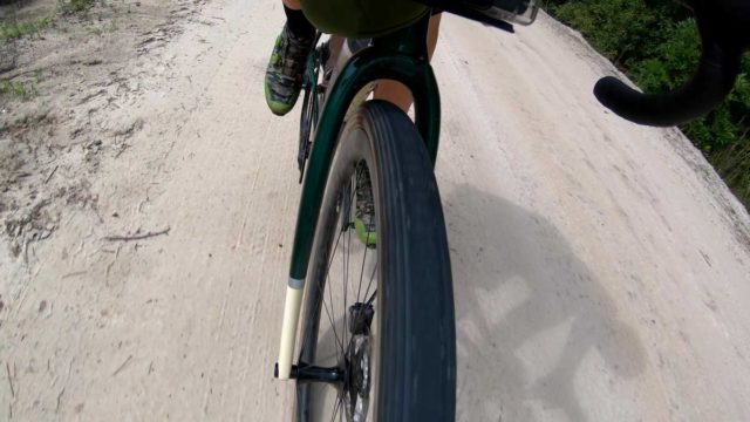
[request] Find the distance between the camouflage cycling shoe at (286, 72) and the camera. [centimeters]
[reply] 148 centimeters
[request] camera to the surface at (83, 340) longer than camera to the surface at (506, 13)? True or false?
[reply] true
[request] Tell me the distance between the camera and the surface at (149, 160). [centimeters]
[reply] 167 centimeters
[request] how far away is the surface at (1, 341) from the camera in this shot
[centimeters]
[reply] 124 centimeters
[request] Could you tell me how far apart the camouflage cycling shoe at (286, 72) and the surface at (506, 13) really are, in centimeters?
[reply] 74 centimeters
